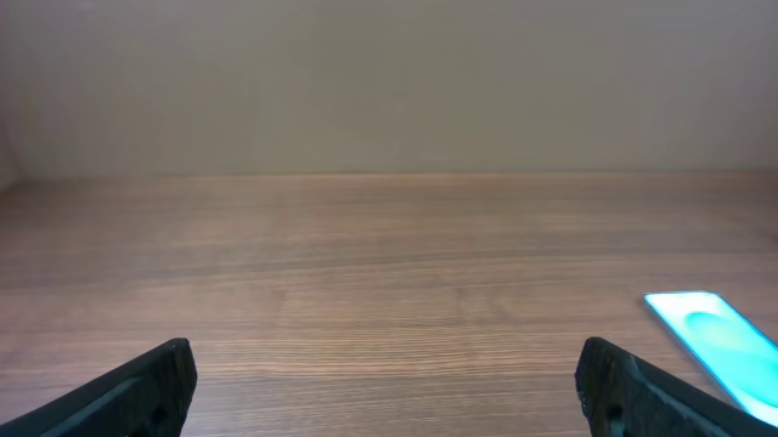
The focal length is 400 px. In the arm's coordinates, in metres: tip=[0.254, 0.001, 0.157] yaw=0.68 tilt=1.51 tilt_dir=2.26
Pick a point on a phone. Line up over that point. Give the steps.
Phone: pixel (733, 350)
Where the gripper would land: below the picture
Error right in the picture: about 0.272 m
Error up in the picture: about 0.153 m
Picture right, in the arm's axes = (cos(yaw), sin(yaw)) = (cos(0.68), sin(0.68)) = (0.778, 0.629)
Picture up, in the arm's axes = (-sin(yaw), cos(yaw)) = (-0.629, 0.778)
Move = error right * picture right + error up * picture up = 0.272 * (0.778, 0.629) + 0.153 * (-0.629, 0.778) = (0.115, 0.290) m
New position = tip + move = (0.254, 0.001) + (0.115, 0.290) = (0.369, 0.291) m
Length of the move = sqrt(0.115^2 + 0.290^2) = 0.312 m
Lined up already (within 0.02 m)? 0.312 >= 0.02, so no
